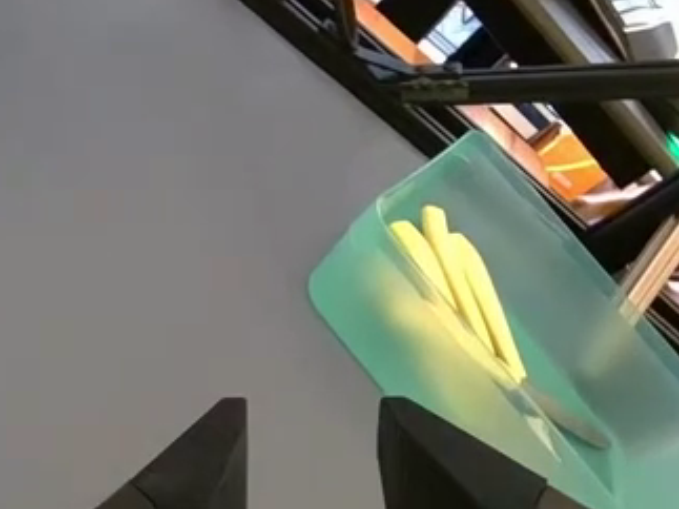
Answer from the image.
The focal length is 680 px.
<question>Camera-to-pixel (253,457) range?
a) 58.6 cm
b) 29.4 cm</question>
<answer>b</answer>
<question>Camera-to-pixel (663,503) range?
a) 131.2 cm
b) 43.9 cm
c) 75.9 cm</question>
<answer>b</answer>
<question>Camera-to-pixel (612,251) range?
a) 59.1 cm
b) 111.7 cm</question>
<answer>a</answer>
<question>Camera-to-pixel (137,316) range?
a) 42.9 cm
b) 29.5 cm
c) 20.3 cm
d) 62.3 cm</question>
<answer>b</answer>
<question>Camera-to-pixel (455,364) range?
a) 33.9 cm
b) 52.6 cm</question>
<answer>a</answer>
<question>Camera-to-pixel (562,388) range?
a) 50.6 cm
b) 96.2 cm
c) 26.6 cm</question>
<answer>a</answer>
